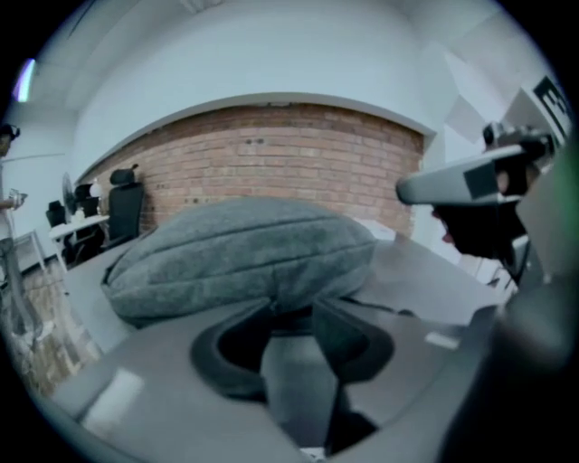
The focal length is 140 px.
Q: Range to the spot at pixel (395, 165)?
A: The spot at pixel (395, 165) sits about 0.661 m away.
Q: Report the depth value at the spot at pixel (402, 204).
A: Maybe 0.728 m.
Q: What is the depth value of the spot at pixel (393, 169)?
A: Estimated at 0.672 m.
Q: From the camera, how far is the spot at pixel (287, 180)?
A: Its depth is about 0.738 m.
